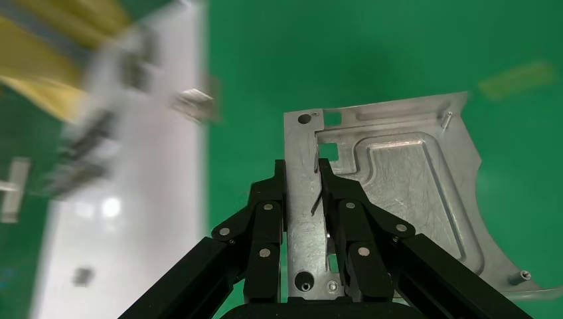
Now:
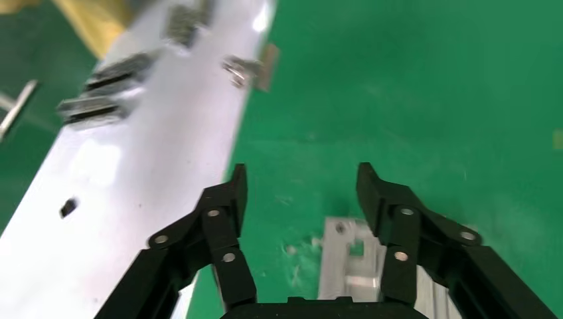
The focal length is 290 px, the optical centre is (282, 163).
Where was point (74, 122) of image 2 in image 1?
[62, 193]
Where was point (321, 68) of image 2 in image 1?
[266, 90]
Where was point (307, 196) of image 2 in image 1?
hidden
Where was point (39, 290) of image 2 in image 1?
out of view
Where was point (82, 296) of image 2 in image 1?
out of view
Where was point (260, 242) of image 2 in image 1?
hidden
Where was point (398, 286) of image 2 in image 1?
on the gripper
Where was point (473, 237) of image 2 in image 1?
on the gripper
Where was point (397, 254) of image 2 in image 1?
on the gripper
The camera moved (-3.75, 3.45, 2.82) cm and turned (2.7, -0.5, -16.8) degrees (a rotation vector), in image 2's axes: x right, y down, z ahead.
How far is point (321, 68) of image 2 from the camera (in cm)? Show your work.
Match in image 1: (266, 90)
Lens distortion: small
With the camera's turn undone = (266, 90) rotated by (-2.7, 0.5, 16.8) degrees = (288, 103)
Disparity in y = 103 - 68 = 35 px
Pixels from centre = 103 - 163 = -60 px
Depth = (focal length * move down - pixels from centre * move ahead) / disparity = (290 * 3.45 - (-60) * 2.82) / 35 = (1000.5 - (-169.2)) / 35 = 1169.7 / 35 = 33.4 cm
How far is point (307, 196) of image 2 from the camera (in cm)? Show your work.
Match in image 1: hidden, so can't triangulate
Estimated depth: about 27.1 cm
